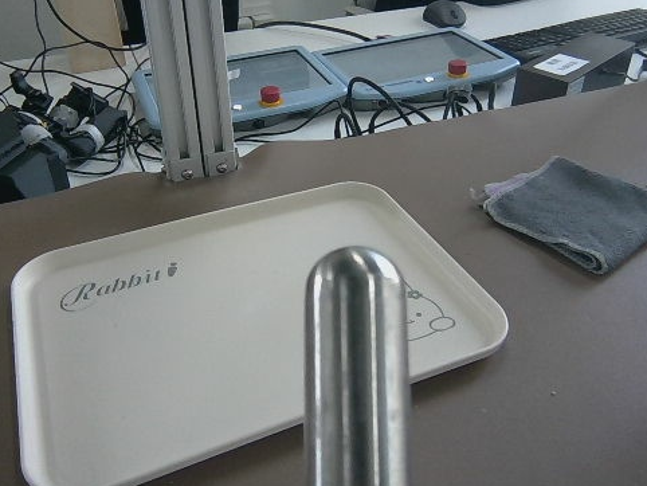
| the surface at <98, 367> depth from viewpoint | 39.9 centimeters |
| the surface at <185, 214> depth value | 53.9 centimeters |
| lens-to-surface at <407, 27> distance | 127.4 centimeters |
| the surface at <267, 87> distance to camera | 89.6 centimeters |
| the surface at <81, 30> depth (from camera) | 104.5 centimeters |
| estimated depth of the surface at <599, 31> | 115.9 centimeters |
